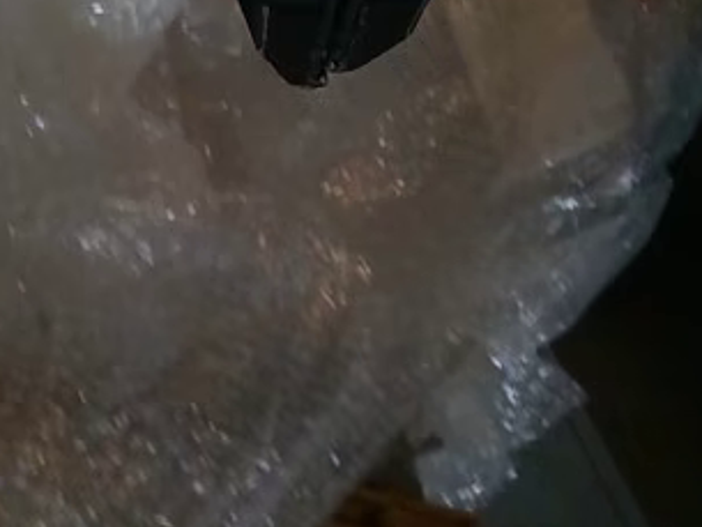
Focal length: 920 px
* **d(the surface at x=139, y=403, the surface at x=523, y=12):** 26.6 cm
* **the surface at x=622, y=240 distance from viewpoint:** 57.4 cm
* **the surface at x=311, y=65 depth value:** 9.2 cm
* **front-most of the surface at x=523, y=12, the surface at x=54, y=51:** The surface at x=54, y=51
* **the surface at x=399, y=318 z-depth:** 34.0 cm
